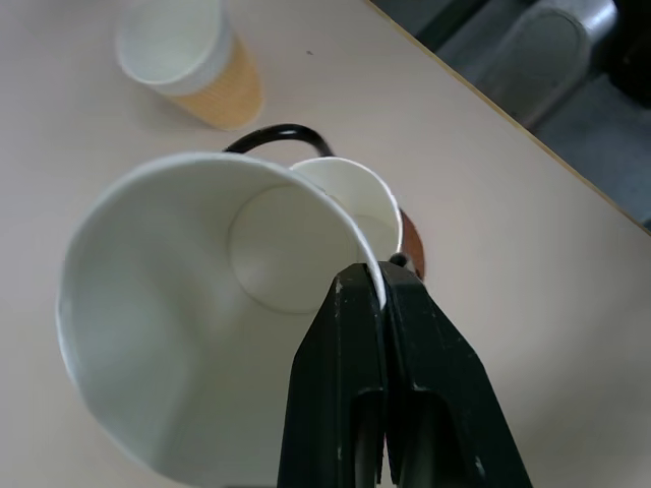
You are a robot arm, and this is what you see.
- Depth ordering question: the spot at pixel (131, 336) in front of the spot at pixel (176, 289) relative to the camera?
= yes
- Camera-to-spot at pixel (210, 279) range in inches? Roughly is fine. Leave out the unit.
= 6
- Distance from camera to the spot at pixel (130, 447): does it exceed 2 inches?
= yes
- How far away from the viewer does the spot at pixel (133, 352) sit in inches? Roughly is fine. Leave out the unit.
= 4
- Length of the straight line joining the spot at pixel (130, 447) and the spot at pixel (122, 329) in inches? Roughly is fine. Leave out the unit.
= 1
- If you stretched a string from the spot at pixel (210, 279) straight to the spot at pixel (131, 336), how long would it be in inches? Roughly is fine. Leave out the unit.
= 2
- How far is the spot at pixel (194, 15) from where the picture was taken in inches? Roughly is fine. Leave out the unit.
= 9
